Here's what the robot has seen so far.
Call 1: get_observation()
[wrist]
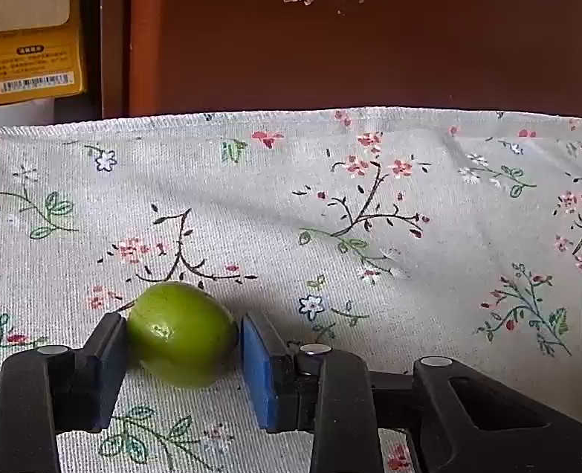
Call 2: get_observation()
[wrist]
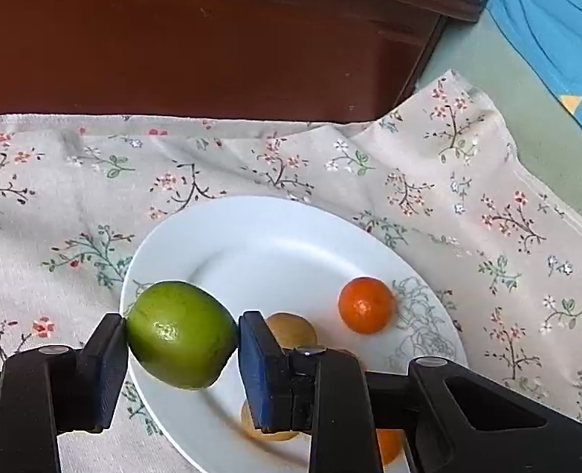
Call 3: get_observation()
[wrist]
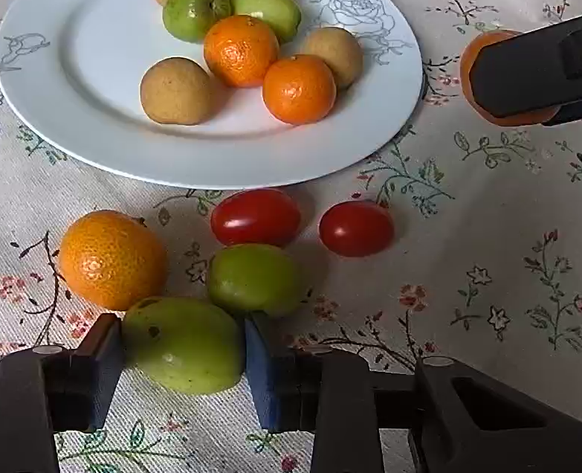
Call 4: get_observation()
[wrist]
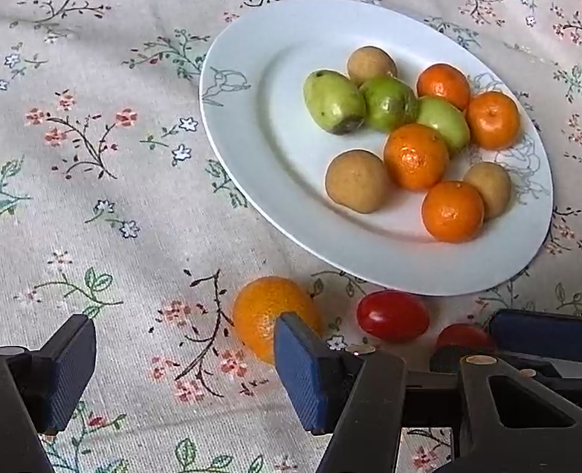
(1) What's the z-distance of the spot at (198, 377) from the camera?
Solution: 20.1 cm
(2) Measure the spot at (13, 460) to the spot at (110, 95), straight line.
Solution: 22.7 cm
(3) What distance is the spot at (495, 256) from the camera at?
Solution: 25.6 cm
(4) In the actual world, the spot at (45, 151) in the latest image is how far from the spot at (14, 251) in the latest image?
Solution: 5.4 cm
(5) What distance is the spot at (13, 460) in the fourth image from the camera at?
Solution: 6.3 cm
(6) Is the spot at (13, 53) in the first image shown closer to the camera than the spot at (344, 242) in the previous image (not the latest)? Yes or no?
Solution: No
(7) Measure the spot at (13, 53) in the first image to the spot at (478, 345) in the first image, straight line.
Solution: 31.6 cm
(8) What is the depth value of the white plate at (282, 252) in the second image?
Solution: 33.6 cm
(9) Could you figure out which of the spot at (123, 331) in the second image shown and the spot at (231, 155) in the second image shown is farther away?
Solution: The spot at (231, 155) in the second image shown
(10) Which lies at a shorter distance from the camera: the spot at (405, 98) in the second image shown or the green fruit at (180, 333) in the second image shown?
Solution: The green fruit at (180, 333) in the second image shown
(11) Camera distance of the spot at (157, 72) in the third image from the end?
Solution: 34.1 cm
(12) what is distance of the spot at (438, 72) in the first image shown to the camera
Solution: 24.8 cm
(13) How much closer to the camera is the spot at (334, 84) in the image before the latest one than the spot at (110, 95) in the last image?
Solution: 3.9 cm
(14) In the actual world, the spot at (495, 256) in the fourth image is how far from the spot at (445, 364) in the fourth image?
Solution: 7.2 cm
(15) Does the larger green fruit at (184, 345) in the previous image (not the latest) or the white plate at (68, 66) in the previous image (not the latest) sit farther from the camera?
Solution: The white plate
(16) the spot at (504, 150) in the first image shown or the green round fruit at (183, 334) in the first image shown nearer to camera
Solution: The green round fruit at (183, 334) in the first image shown
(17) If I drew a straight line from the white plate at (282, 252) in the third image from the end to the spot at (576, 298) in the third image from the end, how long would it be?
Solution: 22.6 cm
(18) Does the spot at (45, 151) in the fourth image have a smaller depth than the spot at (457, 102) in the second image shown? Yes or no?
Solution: Yes
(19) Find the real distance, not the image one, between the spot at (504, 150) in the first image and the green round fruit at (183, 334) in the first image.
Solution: 19.4 cm
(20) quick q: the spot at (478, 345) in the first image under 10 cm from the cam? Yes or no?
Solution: No
